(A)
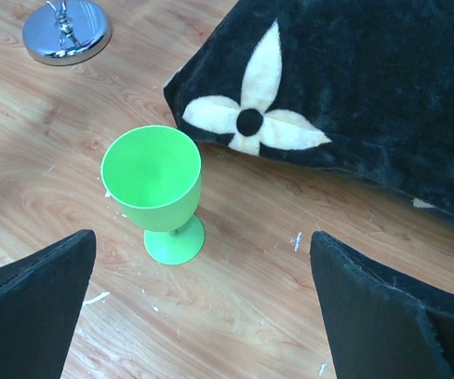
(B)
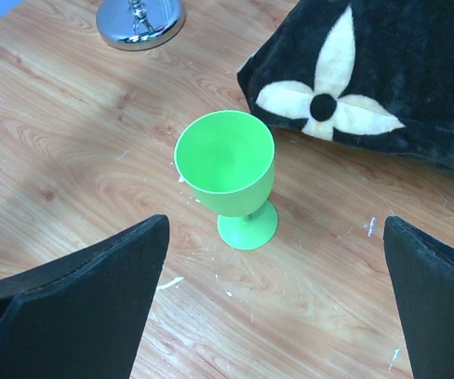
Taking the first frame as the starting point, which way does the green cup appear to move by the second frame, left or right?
right
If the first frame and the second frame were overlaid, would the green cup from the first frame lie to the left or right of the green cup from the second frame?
left
